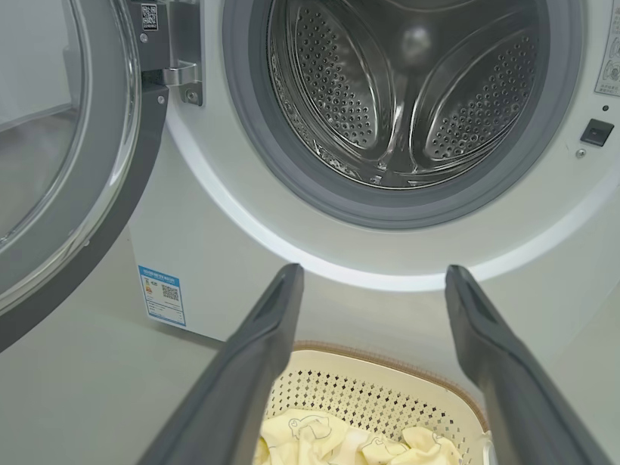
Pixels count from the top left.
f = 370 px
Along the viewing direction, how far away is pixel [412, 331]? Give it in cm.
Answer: 48.0 cm.
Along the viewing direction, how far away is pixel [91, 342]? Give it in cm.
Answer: 63.1 cm.
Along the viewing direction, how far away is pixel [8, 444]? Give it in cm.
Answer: 50.5 cm.
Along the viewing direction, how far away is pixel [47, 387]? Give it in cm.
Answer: 56.8 cm.
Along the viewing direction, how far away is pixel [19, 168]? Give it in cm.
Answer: 28.4 cm.
